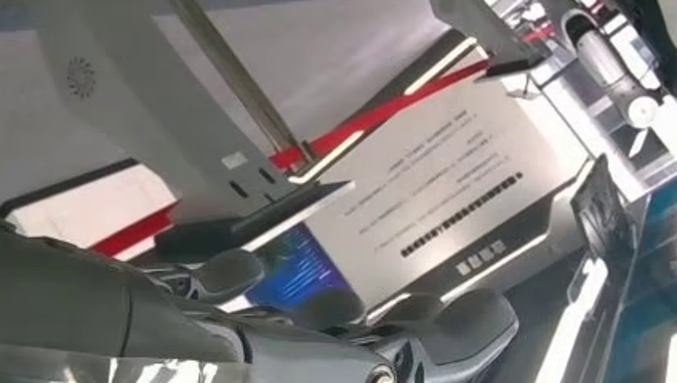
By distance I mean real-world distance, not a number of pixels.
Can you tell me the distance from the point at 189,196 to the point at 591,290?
12.189 feet

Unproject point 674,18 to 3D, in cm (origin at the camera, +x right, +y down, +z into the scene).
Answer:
(87.8, -45.2, 175.3)

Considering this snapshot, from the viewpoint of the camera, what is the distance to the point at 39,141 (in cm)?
282.6

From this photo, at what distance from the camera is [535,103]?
6.554m

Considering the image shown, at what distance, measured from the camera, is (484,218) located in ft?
22.546

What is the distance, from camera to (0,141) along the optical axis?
2620 mm

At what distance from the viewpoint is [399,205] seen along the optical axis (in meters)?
7.195

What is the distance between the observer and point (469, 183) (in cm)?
688.7

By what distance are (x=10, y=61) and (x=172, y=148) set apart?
110.8 centimetres

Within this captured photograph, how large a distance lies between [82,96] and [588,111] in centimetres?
569.0

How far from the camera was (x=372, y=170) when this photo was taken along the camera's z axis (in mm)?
7248

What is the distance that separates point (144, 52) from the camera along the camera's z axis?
1482 millimetres

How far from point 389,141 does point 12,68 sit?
16.954 ft

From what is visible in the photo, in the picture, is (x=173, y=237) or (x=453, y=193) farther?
(x=453, y=193)

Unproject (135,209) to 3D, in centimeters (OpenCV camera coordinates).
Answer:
(-100.3, 8.2, 343.8)

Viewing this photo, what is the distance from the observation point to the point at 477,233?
6.918 meters

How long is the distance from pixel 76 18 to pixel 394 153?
5.820m

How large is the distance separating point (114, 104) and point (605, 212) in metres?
4.211

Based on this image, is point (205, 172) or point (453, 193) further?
point (453, 193)

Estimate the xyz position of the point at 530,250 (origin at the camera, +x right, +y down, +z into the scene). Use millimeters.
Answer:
(1806, 548, 6509)
